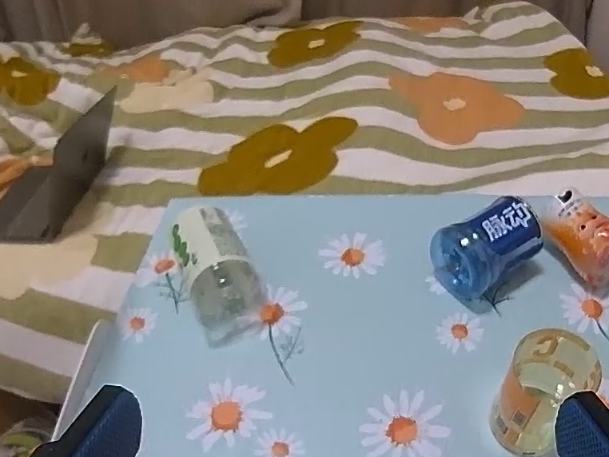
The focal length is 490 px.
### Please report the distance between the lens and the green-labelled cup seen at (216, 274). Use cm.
38.7 cm

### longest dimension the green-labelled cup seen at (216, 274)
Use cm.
12.1 cm

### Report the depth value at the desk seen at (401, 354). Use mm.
390 mm

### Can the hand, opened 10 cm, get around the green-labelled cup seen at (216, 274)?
yes

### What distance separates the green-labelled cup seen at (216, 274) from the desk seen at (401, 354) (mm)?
162 mm

